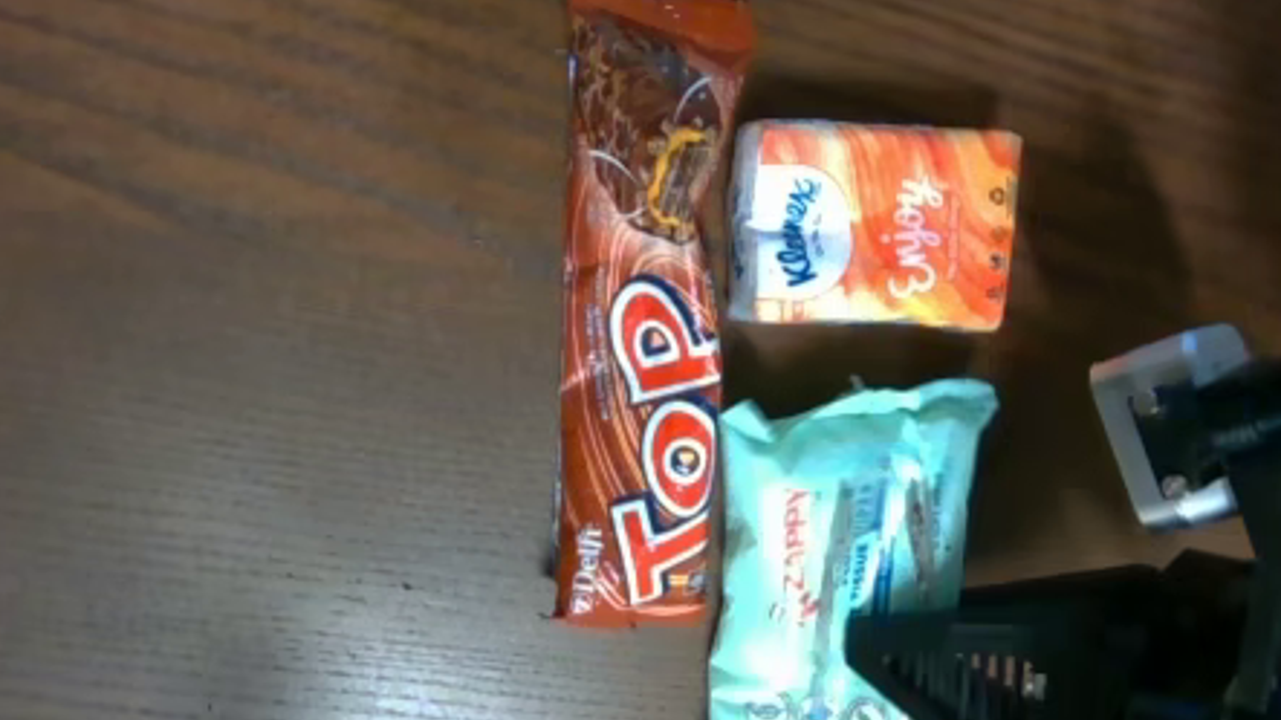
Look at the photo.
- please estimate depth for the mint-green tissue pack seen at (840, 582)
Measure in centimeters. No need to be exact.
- Around 26 cm.
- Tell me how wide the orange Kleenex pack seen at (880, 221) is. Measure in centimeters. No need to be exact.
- Around 5 cm.
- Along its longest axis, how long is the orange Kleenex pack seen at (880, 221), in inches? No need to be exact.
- Around 3 in.
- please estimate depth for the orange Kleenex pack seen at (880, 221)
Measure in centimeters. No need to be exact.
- Around 24 cm.
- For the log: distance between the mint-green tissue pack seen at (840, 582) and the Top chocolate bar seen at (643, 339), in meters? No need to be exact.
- Around 0.09 m.
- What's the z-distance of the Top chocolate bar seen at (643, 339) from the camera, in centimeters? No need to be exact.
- Around 25 cm.
